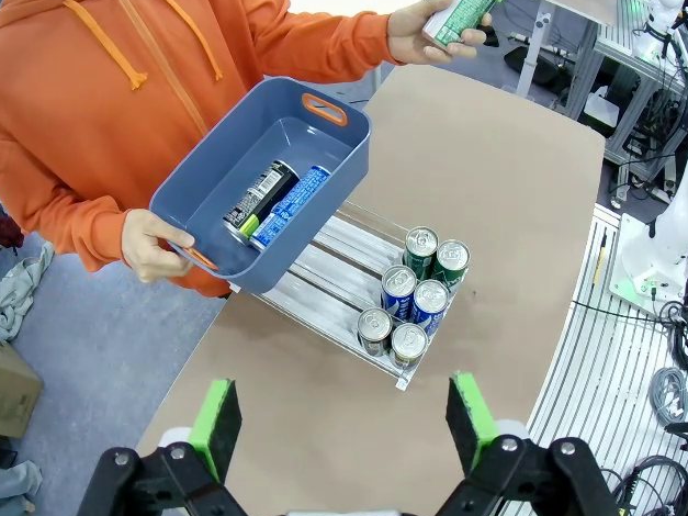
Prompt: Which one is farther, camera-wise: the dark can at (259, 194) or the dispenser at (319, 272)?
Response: The farther one is the dispenser.

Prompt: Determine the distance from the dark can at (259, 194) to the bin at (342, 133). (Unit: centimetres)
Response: Somewhere around 15.4 cm.

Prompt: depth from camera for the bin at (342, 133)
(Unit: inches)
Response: 21.8 in from the camera.

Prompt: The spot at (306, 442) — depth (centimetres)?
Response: Approximately 61.6 cm.

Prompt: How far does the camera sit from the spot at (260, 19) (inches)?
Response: Its depth is about 22.7 in.

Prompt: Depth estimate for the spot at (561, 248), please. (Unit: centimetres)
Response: It's 72.3 cm away.

